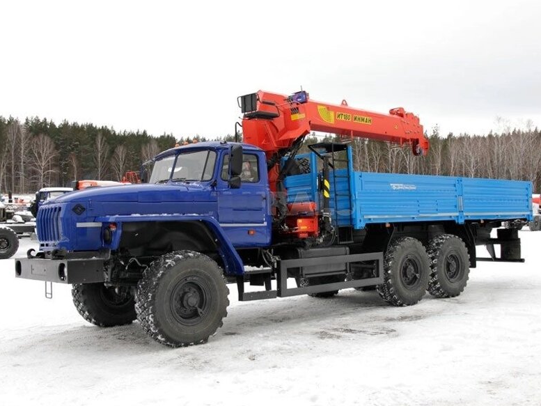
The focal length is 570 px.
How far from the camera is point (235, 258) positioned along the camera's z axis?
7.52 meters

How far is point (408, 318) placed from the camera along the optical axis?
848 cm

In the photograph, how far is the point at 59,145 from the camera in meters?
65.4

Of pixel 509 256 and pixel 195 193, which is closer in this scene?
pixel 195 193

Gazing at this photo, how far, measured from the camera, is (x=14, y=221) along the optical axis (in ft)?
70.2

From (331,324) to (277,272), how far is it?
1.08 m

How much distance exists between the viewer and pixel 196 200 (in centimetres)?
745

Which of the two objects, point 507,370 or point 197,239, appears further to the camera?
point 197,239

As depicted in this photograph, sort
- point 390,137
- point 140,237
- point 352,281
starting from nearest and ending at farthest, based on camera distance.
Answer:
point 140,237 → point 352,281 → point 390,137

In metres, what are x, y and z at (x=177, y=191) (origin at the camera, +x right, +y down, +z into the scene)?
(-1.18, -0.14, 7.28)

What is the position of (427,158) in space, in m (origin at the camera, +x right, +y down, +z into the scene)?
(20.18, -5.74, 72.51)

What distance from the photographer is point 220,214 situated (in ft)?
25.2

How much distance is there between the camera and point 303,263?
844cm

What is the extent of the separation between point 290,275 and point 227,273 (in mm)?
1185

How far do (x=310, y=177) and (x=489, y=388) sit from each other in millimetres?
4831

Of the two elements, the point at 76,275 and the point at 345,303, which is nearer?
the point at 76,275

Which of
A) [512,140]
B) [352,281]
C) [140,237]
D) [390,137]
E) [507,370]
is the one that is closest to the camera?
[507,370]

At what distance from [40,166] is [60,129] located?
7.97 meters

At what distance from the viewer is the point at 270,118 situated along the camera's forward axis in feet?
30.2

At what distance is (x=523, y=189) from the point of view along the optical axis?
1221cm

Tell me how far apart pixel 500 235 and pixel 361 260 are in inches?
177

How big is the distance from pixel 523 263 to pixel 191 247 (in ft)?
36.3

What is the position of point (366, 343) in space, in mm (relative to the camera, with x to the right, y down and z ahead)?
(1175, 1719, 6901)
